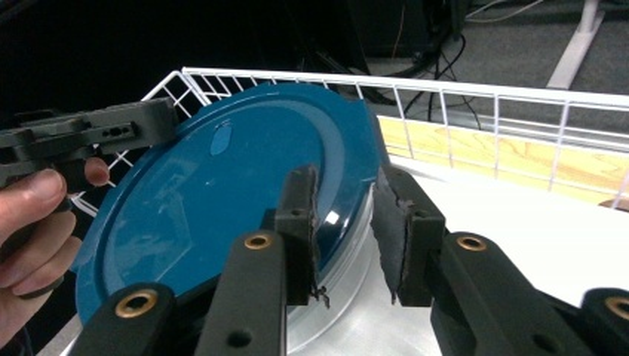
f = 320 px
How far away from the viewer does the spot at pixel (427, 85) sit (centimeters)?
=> 16.4
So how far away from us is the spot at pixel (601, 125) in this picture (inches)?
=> 41.8
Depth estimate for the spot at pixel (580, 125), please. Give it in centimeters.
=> 109.0
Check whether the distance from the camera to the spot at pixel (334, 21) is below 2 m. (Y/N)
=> Y.
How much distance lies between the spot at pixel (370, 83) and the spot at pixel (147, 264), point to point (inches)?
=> 6.1
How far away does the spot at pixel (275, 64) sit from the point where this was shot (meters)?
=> 1.464
